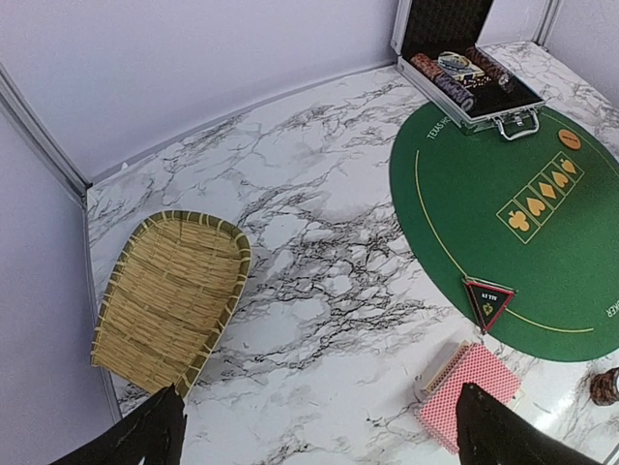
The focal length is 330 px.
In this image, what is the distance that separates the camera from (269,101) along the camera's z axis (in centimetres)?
52.3

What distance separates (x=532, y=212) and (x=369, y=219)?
0.762 ft

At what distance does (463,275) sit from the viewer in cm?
34.5

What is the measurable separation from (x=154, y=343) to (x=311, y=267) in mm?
196

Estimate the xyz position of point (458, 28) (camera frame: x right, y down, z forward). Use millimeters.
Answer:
(277, -406, 499)

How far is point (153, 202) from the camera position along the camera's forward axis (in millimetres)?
428

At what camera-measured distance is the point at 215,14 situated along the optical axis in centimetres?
37.2

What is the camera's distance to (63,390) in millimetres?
257

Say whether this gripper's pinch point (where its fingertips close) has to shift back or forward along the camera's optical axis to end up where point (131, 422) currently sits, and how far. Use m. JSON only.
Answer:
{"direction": "back", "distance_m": 0.026}

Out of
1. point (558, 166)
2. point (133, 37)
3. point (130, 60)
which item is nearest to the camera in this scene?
point (133, 37)

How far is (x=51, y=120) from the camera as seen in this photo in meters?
0.361

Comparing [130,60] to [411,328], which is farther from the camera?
[130,60]

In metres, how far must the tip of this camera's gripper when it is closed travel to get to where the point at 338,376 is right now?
0.228

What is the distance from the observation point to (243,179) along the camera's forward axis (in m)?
0.435

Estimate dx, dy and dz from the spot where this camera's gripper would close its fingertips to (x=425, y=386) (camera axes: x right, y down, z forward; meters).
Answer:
(0.107, 0.092, 0.195)

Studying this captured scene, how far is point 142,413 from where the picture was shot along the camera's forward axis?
73mm

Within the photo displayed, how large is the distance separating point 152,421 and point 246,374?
10.00 inches

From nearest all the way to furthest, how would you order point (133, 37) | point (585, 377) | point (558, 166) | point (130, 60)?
point (585, 377) → point (133, 37) → point (130, 60) → point (558, 166)

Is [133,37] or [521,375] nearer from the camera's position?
[521,375]

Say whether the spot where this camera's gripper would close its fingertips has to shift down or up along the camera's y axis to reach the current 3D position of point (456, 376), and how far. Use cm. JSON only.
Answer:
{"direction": "down", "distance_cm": 7.2}

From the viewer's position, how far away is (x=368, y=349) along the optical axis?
1.038ft

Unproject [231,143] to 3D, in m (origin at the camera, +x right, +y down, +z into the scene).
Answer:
(-0.128, -0.145, 0.472)

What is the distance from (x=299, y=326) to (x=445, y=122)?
0.382 m

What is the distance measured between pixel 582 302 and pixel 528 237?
11.4cm

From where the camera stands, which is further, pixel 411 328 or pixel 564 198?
pixel 564 198

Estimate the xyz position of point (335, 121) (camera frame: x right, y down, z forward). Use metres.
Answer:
(0.031, -0.182, 0.484)

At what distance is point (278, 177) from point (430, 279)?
23.6cm
